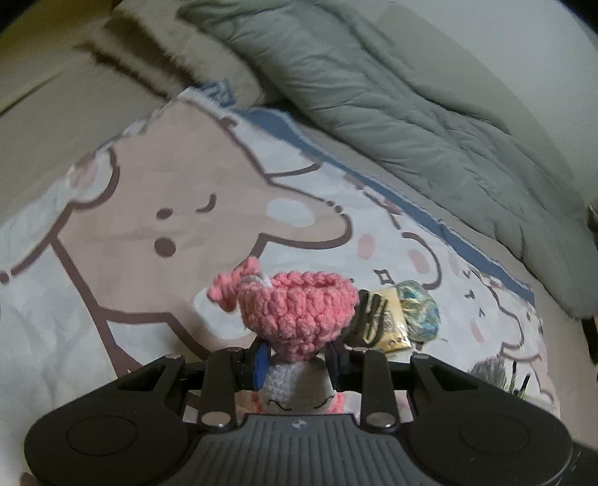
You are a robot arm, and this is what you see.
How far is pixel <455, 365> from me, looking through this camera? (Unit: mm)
356 mm
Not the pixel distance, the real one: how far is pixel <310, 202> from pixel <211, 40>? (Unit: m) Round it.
0.40 m
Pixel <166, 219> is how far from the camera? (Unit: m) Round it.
0.29 m
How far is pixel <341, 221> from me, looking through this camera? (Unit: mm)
397 mm
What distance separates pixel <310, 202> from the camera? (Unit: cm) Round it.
39 cm
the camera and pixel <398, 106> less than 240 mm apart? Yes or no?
No
